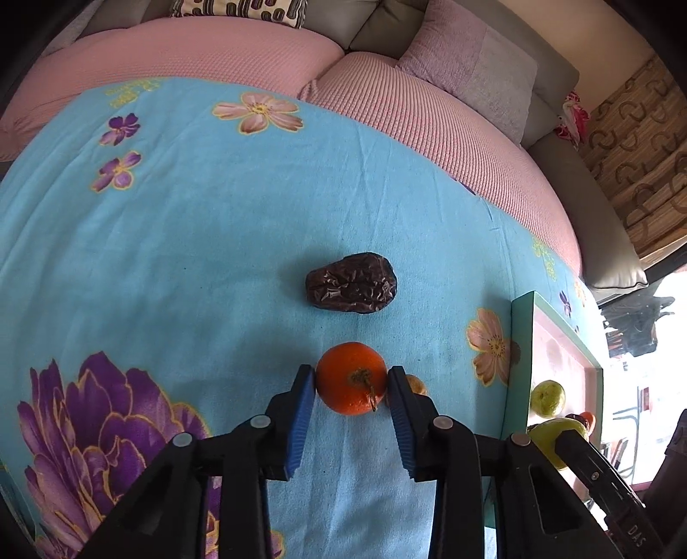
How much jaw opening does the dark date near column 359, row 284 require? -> 0.033 metres
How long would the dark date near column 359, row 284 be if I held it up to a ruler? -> 0.054 metres
